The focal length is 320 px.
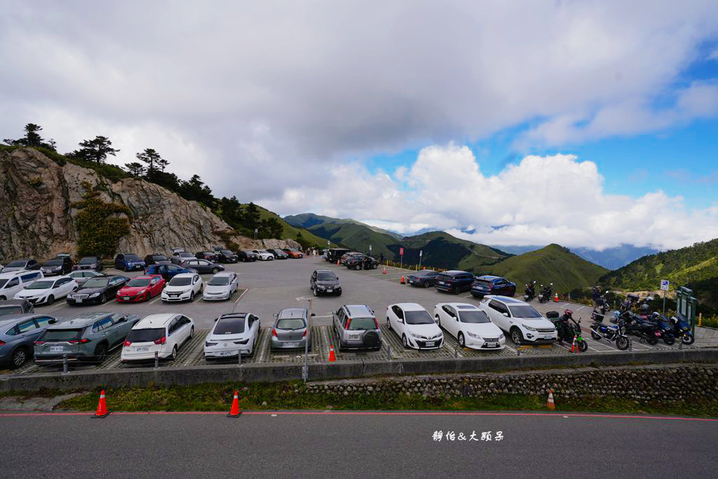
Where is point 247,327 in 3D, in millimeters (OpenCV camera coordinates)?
(-4710, 3744, 13523)

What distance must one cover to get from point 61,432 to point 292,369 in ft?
21.7

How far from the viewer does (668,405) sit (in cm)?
1358

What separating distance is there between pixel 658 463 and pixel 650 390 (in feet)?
23.7

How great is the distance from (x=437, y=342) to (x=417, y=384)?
2.51 m

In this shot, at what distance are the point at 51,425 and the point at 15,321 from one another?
242 inches

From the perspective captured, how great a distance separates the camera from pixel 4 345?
38.2ft

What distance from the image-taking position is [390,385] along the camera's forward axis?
12.1 m

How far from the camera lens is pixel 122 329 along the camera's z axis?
46.0 ft

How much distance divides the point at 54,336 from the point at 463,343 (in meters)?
16.3

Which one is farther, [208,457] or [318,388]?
[318,388]

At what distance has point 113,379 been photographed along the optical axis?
11.3m

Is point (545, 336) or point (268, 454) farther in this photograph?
point (545, 336)

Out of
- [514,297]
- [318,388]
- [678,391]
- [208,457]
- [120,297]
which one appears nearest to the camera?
[208,457]

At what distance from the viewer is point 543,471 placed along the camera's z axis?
776 cm

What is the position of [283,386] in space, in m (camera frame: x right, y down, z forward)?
(-2.79, 5.44, 11.80)

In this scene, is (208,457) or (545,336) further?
(545,336)

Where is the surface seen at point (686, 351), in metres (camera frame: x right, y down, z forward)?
(15.62, 5.32, 15.23)

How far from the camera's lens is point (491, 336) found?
14273 millimetres

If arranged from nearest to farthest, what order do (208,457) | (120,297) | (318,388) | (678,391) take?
(208,457) < (318,388) < (678,391) < (120,297)

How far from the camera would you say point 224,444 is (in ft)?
27.8

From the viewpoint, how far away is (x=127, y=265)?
32.9m

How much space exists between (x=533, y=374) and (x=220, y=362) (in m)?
12.8
